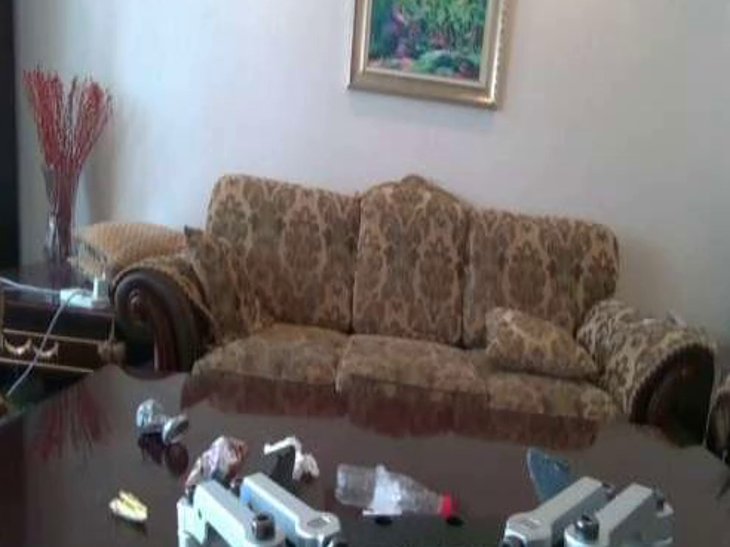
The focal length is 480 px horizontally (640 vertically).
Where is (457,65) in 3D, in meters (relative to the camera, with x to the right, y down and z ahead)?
(0.510, -0.849, 2.640)

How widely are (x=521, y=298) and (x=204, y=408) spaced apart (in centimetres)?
164.2

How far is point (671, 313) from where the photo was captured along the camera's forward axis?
8.745 ft

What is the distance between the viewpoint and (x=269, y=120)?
2.71 meters

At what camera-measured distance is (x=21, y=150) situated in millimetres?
2764

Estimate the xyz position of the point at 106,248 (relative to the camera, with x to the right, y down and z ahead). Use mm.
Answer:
(-1180, -85, 2243)

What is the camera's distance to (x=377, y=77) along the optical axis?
8.753ft

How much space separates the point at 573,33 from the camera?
2598 millimetres

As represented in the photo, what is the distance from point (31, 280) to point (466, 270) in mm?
2047

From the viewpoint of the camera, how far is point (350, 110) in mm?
2692

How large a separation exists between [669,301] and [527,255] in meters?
1.00

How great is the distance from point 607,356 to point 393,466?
4.446 ft

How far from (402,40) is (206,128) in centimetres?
113.7

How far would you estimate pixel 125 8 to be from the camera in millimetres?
2694

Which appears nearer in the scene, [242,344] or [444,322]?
[242,344]

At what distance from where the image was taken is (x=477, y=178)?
2684 mm

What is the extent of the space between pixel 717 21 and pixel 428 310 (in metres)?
1.98

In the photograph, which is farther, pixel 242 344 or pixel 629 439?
pixel 242 344

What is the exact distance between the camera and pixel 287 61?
268.5cm

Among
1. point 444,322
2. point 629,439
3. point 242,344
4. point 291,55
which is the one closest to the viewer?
point 629,439

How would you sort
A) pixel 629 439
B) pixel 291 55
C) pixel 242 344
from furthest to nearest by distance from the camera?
pixel 291 55 → pixel 242 344 → pixel 629 439

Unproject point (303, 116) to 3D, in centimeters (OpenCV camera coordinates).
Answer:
(-33.5, -65.1, 270.3)

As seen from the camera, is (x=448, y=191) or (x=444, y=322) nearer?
(x=444, y=322)
